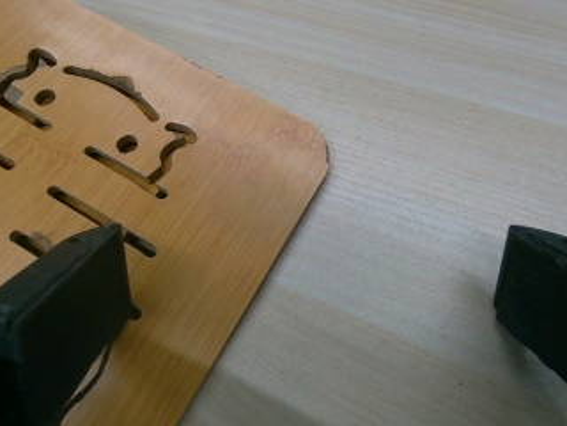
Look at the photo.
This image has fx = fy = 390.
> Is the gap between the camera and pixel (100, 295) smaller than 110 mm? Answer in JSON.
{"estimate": true}
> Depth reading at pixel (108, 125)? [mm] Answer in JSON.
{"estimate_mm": 113}
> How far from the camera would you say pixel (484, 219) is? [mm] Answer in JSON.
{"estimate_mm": 108}
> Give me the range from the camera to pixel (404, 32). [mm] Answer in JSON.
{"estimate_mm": 143}
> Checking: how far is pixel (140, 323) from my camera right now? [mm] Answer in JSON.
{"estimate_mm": 94}
